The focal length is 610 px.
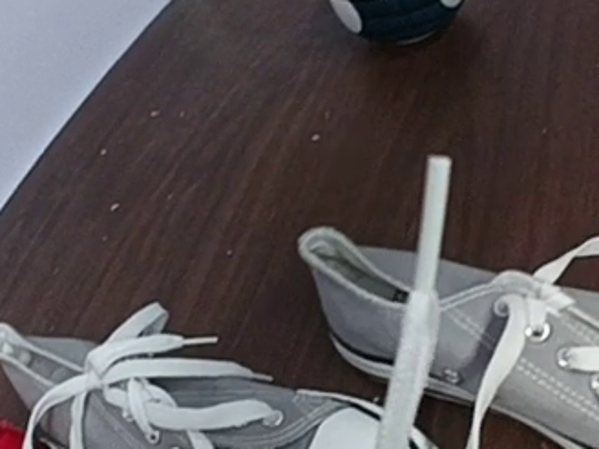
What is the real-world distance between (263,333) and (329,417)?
0.103m

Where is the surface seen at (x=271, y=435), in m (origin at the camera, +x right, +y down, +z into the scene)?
(-0.013, 0.089, 0.250)

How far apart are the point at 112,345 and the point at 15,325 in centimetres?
21.4

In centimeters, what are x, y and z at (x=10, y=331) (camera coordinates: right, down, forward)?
(-16.3, 6.0, 31.7)

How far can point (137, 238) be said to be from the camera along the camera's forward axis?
1.454 ft

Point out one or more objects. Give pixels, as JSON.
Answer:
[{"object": "white lace", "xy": [413, 340]}]

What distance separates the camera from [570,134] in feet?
1.150

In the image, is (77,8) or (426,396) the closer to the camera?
(426,396)

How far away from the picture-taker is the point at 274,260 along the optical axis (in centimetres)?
37.9

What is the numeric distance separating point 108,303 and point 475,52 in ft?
1.059

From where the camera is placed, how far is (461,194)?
0.354m

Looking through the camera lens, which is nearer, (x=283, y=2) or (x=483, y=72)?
(x=483, y=72)

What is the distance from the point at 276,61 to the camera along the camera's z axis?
53.0 centimetres

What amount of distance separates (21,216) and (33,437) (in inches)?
11.52

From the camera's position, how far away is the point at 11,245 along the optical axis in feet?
1.670

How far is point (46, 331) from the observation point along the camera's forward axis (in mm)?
418

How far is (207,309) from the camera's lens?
14.67 inches

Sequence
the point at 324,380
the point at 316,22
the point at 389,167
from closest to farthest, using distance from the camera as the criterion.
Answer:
the point at 324,380, the point at 389,167, the point at 316,22
